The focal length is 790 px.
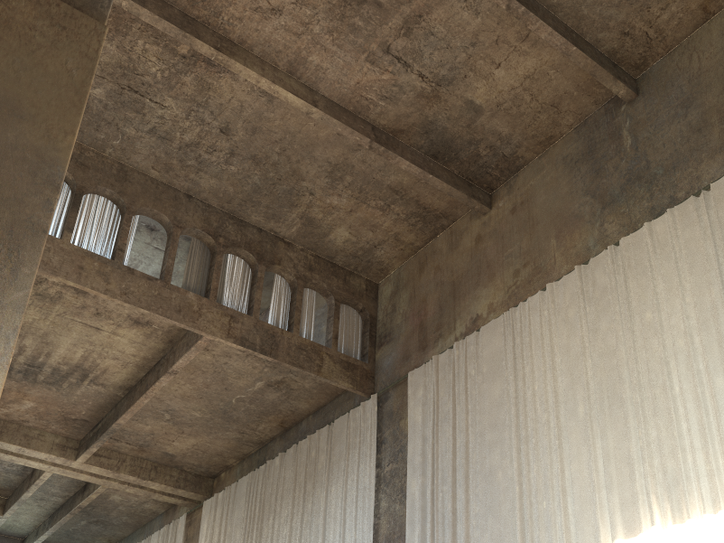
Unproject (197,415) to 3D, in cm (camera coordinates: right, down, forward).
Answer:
(-373, 322, 1769)

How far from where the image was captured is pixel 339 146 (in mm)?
14168

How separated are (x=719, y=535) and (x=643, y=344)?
276 cm

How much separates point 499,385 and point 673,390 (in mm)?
3202

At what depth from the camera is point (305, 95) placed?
1303 cm

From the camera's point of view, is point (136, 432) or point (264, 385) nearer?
point (264, 385)

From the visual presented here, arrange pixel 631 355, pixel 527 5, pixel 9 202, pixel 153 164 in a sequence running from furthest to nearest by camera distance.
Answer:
pixel 153 164
pixel 527 5
pixel 631 355
pixel 9 202

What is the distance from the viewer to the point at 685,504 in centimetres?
862

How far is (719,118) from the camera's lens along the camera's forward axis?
36.1 ft

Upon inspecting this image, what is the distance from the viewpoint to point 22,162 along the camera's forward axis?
5.27 metres

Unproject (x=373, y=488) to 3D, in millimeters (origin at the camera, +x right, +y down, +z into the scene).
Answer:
(203, 3904, 13987)

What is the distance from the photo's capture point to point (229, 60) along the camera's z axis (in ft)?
40.7

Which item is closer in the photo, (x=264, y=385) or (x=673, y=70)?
(x=673, y=70)

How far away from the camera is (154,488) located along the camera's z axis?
19.9 m

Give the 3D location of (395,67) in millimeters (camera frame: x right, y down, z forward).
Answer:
(522, -3076, 12837)

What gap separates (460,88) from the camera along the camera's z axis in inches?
515

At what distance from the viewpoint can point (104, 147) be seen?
14426mm

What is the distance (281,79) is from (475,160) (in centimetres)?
365

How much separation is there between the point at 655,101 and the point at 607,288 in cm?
303

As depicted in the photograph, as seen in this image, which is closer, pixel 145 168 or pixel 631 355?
pixel 631 355

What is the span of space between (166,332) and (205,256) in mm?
1620

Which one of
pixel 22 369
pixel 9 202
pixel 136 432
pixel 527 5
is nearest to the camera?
pixel 9 202

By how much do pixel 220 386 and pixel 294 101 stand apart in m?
6.47
